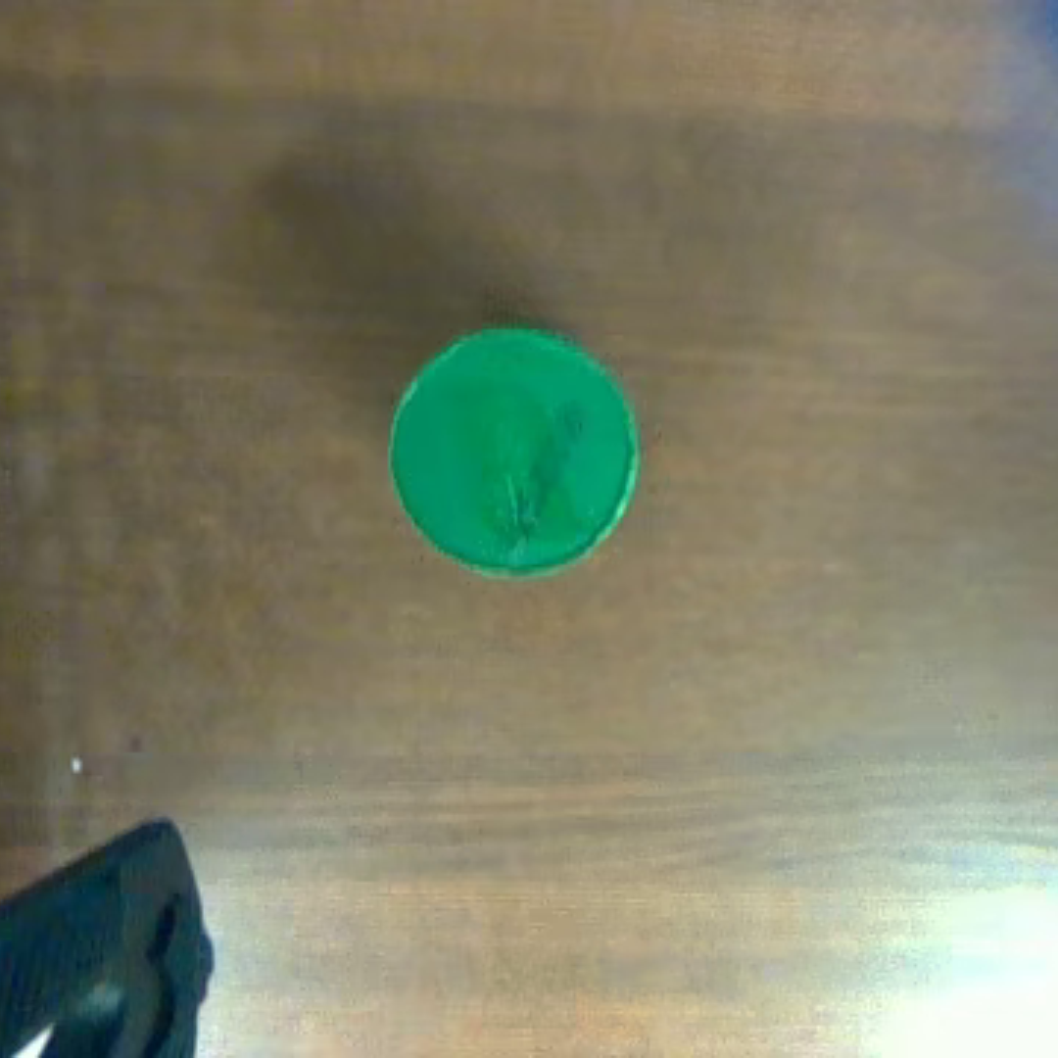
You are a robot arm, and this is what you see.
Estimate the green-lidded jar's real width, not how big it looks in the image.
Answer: ~66 mm
